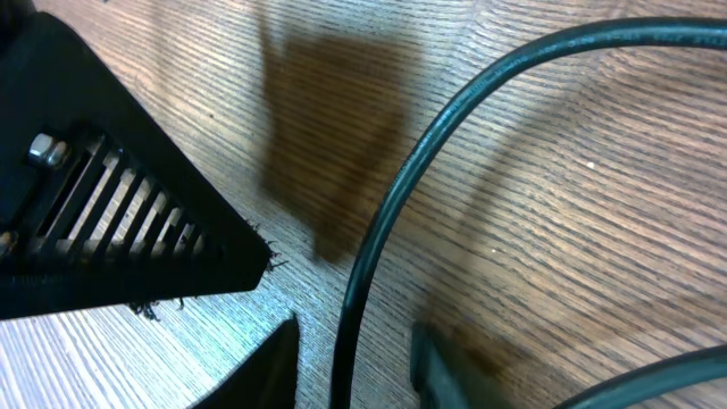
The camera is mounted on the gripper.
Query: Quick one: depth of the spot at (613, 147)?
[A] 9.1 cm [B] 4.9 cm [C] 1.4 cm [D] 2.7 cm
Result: [A]
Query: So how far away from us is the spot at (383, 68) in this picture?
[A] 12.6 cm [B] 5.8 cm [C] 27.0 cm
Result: [A]
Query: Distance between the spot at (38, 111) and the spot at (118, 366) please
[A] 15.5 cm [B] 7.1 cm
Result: [A]
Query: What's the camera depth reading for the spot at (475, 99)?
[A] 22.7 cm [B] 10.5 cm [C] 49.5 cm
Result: [B]
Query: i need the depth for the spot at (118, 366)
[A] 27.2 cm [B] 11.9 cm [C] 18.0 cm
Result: [C]
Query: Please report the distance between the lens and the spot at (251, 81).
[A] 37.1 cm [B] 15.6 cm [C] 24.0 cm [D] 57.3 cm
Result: [B]
